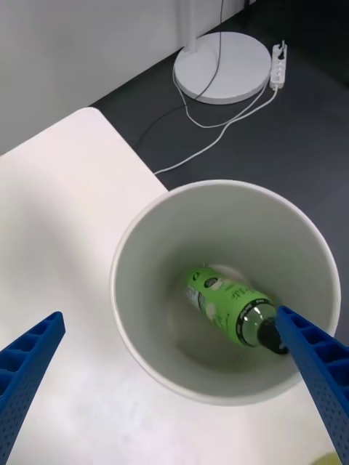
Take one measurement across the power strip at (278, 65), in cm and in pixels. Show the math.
Real span ~ 8.2 cm
Opposite edges: (271, 65), (285, 66)
Span in pixels = sqrt((285 - 271)**2 + (66 - 65)**2) = 14 px
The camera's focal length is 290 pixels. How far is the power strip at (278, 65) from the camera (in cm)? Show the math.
Depth = focal length * real span / span in pixels = 290 * 8.2 / 14 = 169.9 cm
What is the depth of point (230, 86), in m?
1.608
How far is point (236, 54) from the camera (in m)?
1.707
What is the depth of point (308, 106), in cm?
155.2
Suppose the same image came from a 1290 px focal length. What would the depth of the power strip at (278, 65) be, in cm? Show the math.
Depth = focal length * real span / span in pixels = 1290 * 8.2 / 14 = 755.6 cm
